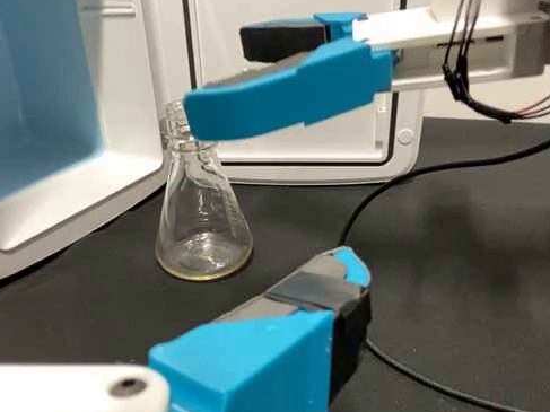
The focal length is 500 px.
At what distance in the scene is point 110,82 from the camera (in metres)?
0.553

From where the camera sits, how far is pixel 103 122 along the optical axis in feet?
1.902

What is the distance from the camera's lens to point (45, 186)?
1.689 feet

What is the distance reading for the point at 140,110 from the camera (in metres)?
0.550

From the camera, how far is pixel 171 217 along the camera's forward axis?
1.287 feet

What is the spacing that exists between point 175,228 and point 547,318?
0.880ft

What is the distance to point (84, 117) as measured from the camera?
590mm

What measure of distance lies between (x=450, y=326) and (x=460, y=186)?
0.788ft

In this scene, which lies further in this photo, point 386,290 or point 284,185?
point 284,185

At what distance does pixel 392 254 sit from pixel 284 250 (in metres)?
0.091

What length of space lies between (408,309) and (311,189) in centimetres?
22.4

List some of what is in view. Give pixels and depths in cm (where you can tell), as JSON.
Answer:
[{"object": "black cable", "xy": [450, 391]}, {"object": "flask", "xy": [203, 211], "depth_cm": 38.9}]

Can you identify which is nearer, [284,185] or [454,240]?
[454,240]

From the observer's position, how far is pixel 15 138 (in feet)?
2.058

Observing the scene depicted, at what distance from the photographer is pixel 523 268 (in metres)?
0.395

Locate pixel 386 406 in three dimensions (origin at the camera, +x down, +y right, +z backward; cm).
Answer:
(10.9, 6.1, -27.6)

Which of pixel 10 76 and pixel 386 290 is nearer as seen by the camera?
pixel 386 290

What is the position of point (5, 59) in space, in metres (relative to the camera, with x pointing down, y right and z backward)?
(-0.170, -0.313, -0.592)
